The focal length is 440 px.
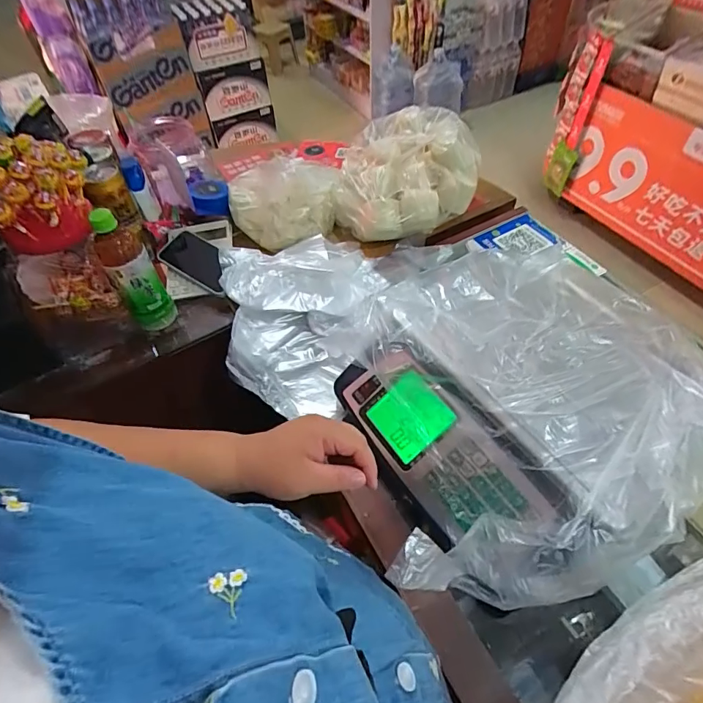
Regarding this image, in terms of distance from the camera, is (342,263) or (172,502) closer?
(172,502)

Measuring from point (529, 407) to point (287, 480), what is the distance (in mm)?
272

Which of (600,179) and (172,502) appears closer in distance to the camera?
(172,502)

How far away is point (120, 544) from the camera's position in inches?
8.72

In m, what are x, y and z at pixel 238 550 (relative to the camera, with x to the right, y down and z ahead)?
(-0.063, 0.112, 0.248)

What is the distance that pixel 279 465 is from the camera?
391 millimetres

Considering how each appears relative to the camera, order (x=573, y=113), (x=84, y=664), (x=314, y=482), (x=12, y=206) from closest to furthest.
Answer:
(x=84, y=664) < (x=314, y=482) < (x=12, y=206) < (x=573, y=113)

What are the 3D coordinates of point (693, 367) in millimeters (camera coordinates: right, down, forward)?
(379, 17, 490)

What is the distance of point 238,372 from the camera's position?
2.189 feet

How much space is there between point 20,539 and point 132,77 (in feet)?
7.981

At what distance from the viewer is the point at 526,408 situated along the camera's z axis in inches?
18.99

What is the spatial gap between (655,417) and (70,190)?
0.763 m

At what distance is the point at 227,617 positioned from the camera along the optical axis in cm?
22.1

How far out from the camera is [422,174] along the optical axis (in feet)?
2.616

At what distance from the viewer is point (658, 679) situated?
0.328 metres

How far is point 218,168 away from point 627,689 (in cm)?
113.8

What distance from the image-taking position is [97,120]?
33.82 inches

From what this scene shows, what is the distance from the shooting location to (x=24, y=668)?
0.161m

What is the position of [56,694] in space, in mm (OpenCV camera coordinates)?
(-106, 124, 159)

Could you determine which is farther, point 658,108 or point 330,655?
point 658,108

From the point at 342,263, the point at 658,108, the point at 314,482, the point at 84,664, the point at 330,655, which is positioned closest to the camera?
the point at 84,664

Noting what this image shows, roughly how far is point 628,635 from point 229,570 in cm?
31.6

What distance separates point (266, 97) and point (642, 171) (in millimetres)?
1952
